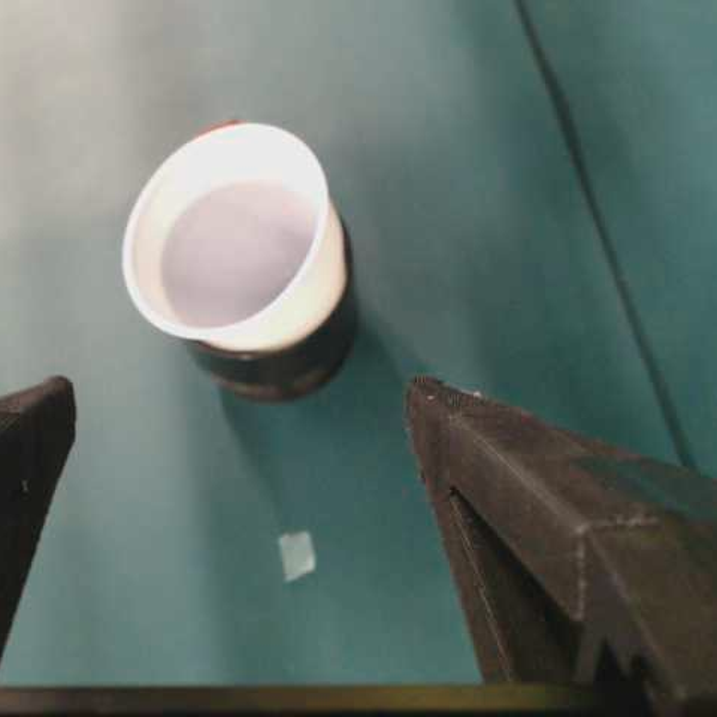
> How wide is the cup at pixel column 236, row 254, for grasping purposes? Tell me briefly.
7.5 cm
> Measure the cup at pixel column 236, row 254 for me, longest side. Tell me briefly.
close to 10.6 cm
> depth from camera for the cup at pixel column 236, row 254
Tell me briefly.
Roughly 36.2 cm from the viewpoint.
